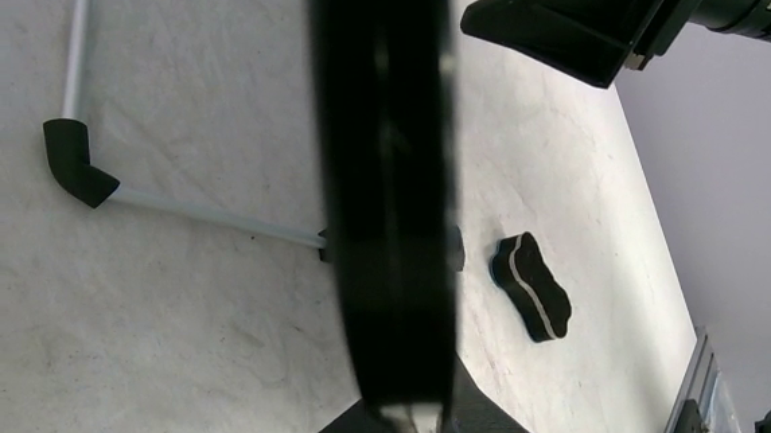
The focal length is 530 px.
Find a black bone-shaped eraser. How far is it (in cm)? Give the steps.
Pixel: (521, 274)
Opposite edges: (503, 240), (559, 338)
Span in pixels = sqrt((559 - 503)**2 + (338 - 240)**2) = 113 px
True span ~ 7.3 cm
Depth = focal length * true span / span in pixels = 530 * 7.3 / 113 = 34.2 cm
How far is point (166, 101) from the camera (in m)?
0.183
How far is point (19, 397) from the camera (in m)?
0.133
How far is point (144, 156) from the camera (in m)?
0.172
